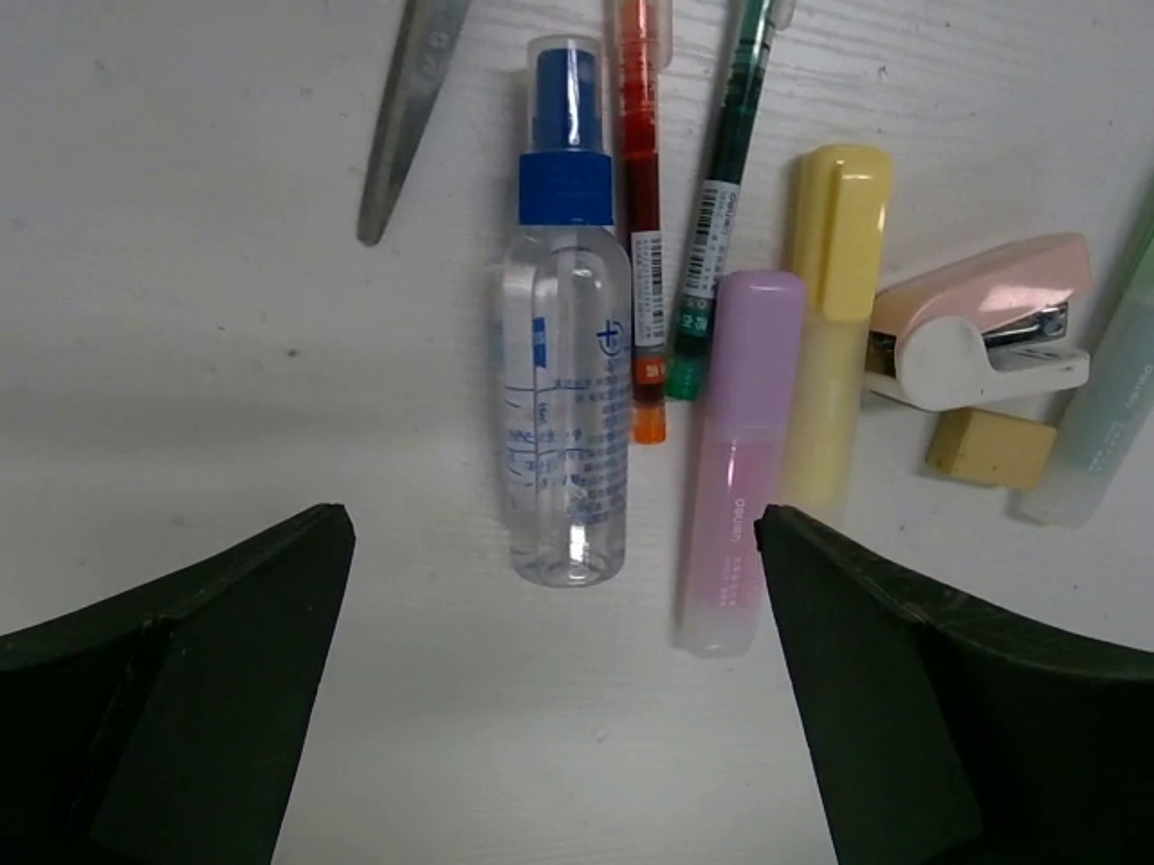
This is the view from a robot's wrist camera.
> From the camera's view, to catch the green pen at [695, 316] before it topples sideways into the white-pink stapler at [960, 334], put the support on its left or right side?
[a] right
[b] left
a
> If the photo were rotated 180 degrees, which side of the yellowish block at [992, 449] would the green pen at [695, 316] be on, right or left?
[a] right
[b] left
a
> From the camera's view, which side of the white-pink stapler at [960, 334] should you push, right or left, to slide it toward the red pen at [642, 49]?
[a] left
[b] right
b
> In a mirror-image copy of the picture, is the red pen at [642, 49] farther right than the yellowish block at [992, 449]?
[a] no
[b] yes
b
